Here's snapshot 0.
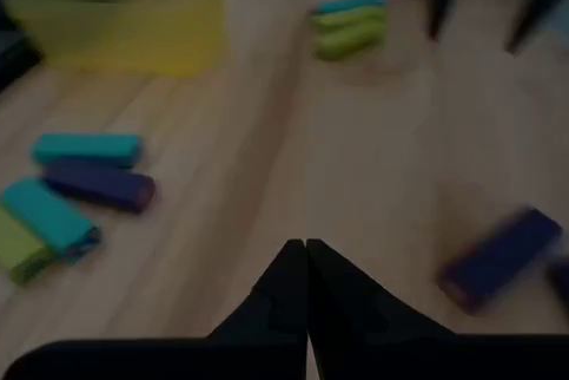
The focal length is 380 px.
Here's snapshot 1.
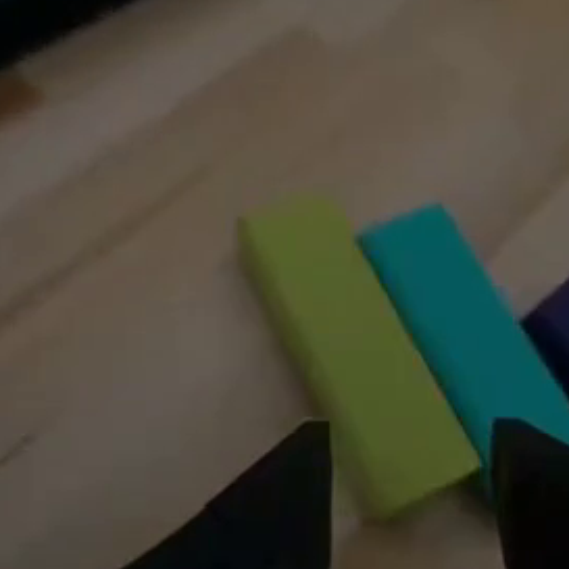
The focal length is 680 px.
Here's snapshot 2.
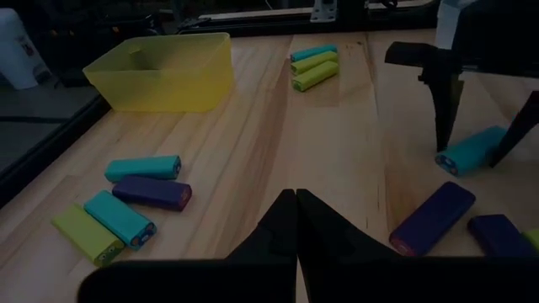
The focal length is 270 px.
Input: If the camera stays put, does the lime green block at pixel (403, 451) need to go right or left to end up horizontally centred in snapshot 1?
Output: Left
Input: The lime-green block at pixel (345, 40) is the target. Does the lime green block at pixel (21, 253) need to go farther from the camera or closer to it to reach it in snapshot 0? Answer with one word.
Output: Farther
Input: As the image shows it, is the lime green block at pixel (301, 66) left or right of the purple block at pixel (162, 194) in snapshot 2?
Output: Right
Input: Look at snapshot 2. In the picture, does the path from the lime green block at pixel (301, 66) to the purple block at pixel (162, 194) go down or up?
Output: Down
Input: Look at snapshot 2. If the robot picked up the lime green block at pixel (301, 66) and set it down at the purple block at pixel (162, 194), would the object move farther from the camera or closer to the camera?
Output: Closer
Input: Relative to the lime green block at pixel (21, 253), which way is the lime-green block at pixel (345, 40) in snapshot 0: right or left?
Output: Right
